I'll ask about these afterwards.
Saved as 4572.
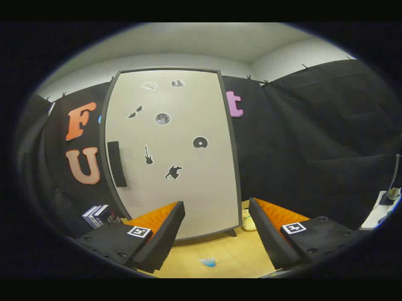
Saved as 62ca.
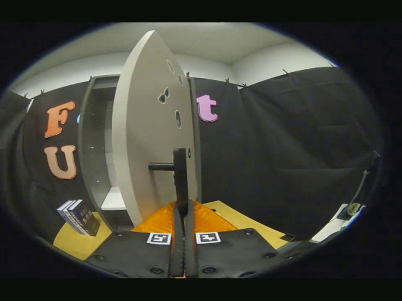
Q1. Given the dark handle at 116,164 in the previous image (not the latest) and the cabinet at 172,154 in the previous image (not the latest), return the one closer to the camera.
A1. The dark handle.

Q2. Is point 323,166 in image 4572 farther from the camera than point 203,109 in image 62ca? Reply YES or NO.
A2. NO.

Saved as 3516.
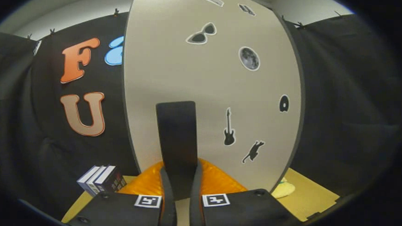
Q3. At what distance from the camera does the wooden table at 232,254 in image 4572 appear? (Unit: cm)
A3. Approx. 38.6 cm.

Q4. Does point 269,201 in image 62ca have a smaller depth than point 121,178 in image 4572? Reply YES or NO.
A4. NO.

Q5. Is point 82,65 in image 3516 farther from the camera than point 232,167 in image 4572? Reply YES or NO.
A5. YES.

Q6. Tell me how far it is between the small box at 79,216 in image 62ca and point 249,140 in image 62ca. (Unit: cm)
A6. Approx. 145.6 cm.

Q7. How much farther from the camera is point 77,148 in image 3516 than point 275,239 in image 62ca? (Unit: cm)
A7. 19.3 cm.

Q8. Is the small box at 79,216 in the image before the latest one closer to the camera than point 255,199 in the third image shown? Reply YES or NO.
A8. NO.

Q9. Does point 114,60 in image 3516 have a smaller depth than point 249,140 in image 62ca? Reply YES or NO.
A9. YES.

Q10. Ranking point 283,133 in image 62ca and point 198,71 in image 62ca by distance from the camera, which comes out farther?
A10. Point 198,71 in image 62ca.

